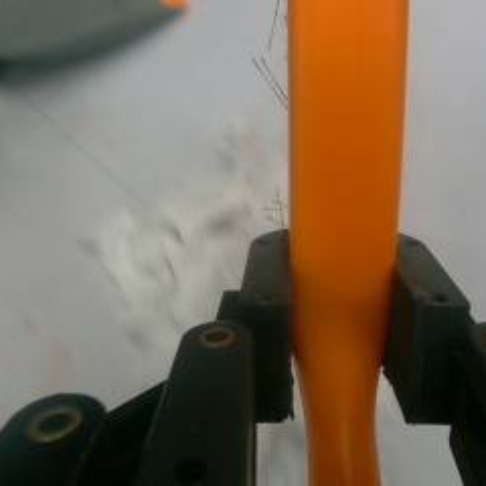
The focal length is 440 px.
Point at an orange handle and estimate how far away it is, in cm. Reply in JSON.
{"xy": [347, 33], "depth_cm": 7.7}
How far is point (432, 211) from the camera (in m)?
0.238
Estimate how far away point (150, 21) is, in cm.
32.9
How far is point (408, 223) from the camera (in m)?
0.238
